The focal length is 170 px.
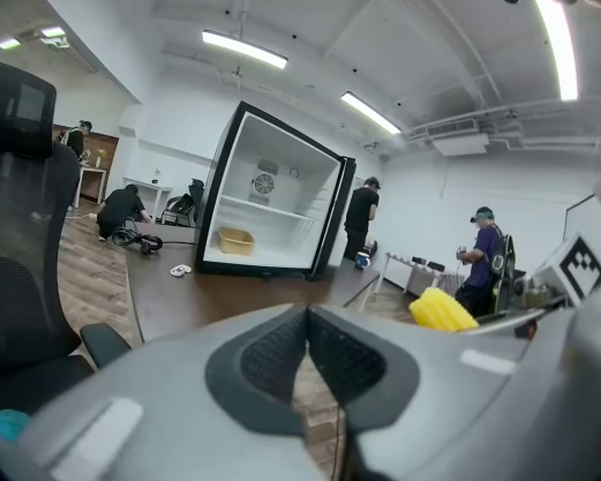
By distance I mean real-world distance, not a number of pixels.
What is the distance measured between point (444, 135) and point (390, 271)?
297.1 cm

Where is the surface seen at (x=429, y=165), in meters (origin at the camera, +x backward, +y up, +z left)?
(-3.197, 1.651, -2.987)

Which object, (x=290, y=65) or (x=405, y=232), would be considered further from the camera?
(x=405, y=232)

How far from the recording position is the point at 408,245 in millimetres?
3522

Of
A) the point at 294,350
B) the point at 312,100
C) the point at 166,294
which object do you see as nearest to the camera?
the point at 294,350

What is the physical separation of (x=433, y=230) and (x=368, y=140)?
2.805 m

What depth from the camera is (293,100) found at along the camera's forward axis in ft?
10.197

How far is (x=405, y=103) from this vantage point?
229.3 cm

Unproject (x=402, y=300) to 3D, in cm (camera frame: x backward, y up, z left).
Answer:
(-283.0, -111.7, -180.4)

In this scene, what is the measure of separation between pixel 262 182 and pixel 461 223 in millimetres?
3696

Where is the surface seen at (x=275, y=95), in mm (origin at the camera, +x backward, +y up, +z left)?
(-3007, 3161, 576)

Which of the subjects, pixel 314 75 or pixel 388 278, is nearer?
pixel 314 75

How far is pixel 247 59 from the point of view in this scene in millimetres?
2097

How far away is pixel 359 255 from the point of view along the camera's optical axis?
105.5cm

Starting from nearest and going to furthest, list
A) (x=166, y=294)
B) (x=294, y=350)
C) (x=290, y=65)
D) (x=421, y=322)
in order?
(x=294, y=350) < (x=421, y=322) < (x=166, y=294) < (x=290, y=65)

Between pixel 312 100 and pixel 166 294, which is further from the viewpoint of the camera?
pixel 312 100

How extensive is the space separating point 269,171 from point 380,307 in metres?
2.530

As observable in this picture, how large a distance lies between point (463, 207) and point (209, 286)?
4.003 m

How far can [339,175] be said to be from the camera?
0.621 m

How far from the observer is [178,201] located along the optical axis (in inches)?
120.39

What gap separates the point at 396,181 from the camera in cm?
402.6

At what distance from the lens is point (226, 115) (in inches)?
117.64

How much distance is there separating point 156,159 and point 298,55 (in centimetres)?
336.0
